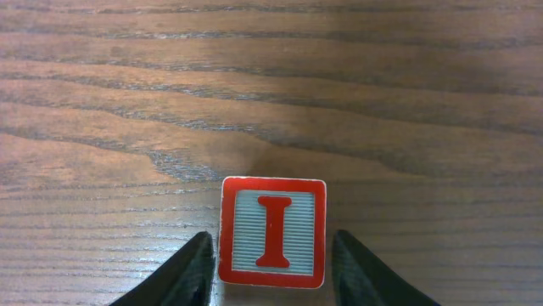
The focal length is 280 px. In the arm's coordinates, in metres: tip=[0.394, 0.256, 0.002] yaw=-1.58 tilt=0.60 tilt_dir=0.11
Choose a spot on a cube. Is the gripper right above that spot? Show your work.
Cube: pixel (272, 232)
Spot straight below the gripper: (268, 252)
Error right in the image ≈ 0.003 m
Error up in the image ≈ 0.009 m
Image right, in the arm's axes = (cos(yaw), sin(yaw)) = (cos(-1.58), sin(-1.58)) = (-0.009, -1.000)
Image up, in the arm's axes = (-sin(yaw), cos(yaw)) = (1.000, -0.009)
Move = error right · image right + error up · image up = 0.003 · (-0.009, -1.000) + 0.009 · (1.000, -0.009) = (0.009, -0.003) m
Goal = tip + move = (0.394, 0.256) + (0.009, -0.003) = (0.403, 0.253) m
Distance to move = √(0.009² + (-0.003)²) = 0.009 m
Lined up (within 0.02 m)? 0.009 < 0.02, so yes
